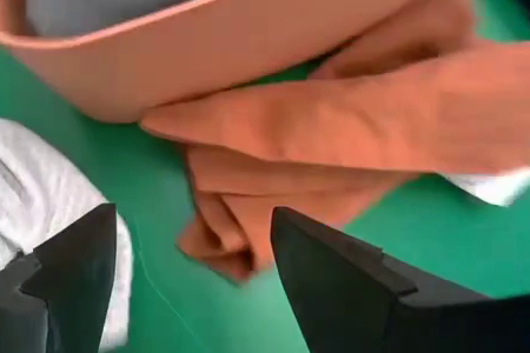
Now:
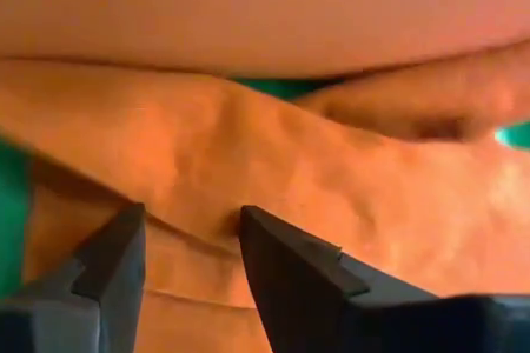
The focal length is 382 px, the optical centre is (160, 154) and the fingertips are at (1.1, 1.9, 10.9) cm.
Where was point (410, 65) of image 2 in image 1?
[382, 21]
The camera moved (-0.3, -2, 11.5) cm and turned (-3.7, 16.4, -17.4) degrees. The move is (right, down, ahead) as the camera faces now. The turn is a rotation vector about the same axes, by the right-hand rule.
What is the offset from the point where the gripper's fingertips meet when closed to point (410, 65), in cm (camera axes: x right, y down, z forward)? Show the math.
In image 1: (382, 21)
Lens distortion: small
With the camera's turn undone = (382, 21) rotated by (3.7, -16.4, 17.4) degrees = (286, 61)
Shift in x = 286 − 410 = -124 px
Pixels from centre = 286 − 160 = 126 px
Depth = (focal length × move right − pixels from centre × move ahead) / shift = (382 × (-0.3) − 126 × 11.5) / (-124) = (-114.6 − 1449) / (-124) = -1563.6 / (-124) = 12.6 cm
Right of the camera ≈ 8.4 cm
Down from the camera ≈ -3.0 cm
From the fingertips = (right, down, depth) − fingertips = (8.4, -3.0, 12.6) − (1.1, 1.9, 10.9) = (7.3, -4.9, 1.7) cm
Would the fingertips close on that exact spot? no
